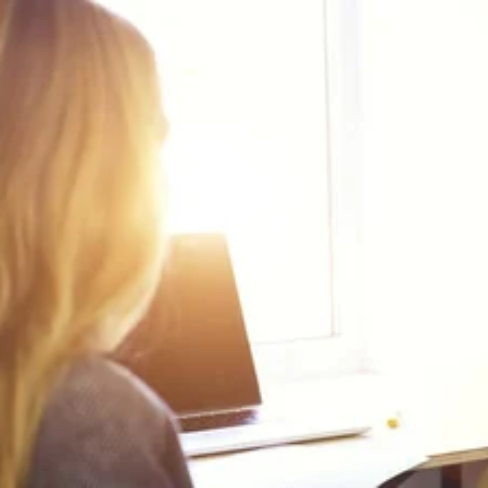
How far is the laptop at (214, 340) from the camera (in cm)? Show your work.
Opposite edges: (172, 236), (330, 441)
Actual size ≈ 34.1 cm
Apparent size = sqrt((330 - 172)^2 + (441 - 236)^2) = 259 px
Focal length ≈ 2880 px
Depth = focal length * actual size / apparent size = 2880 * 34.1 / 259 = 379.2 cm
